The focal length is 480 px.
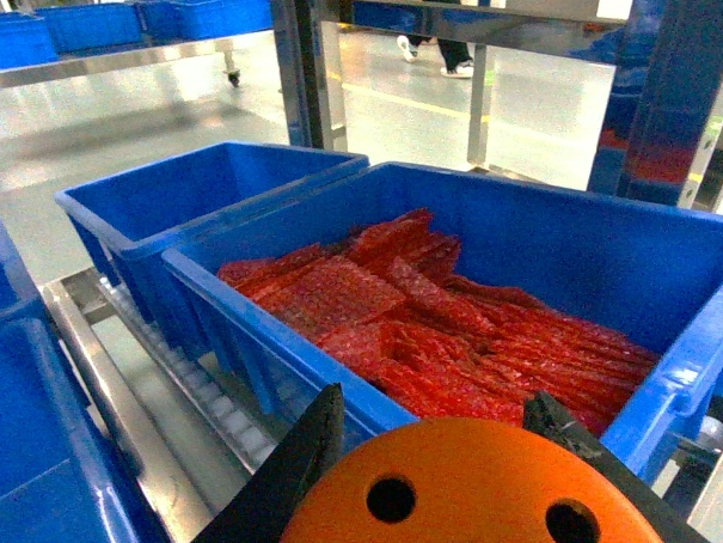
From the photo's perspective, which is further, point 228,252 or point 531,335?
point 228,252

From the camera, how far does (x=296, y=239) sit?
0.64m

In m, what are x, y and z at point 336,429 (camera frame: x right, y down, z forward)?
(-0.004, 0.028, 0.082)

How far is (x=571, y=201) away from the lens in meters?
0.51

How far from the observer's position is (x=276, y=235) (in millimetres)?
616

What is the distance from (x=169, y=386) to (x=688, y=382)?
57.4cm

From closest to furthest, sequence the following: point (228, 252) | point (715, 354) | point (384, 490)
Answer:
1. point (384, 490)
2. point (715, 354)
3. point (228, 252)

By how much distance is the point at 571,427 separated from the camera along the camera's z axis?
0.269 feet

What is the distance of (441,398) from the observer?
0.35 meters

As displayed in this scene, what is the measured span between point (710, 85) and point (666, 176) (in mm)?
86

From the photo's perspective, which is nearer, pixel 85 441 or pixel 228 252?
pixel 85 441

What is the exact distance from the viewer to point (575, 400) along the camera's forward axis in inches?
14.83

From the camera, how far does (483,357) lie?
0.44 metres

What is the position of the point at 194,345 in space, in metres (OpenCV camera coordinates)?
(-0.213, 0.094, 0.609)

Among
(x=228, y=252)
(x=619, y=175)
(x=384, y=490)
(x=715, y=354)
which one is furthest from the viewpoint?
(x=228, y=252)

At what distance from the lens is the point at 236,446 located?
1.647 feet

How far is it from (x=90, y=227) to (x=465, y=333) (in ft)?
1.69

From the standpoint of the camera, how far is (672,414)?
23.9cm

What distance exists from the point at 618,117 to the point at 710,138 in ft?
0.31

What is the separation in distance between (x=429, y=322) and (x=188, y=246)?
0.936 ft

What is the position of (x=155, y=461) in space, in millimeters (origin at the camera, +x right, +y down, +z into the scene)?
(-199, 184, 459)

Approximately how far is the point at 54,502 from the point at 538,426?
21.42 inches

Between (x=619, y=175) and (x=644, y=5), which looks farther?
(x=619, y=175)
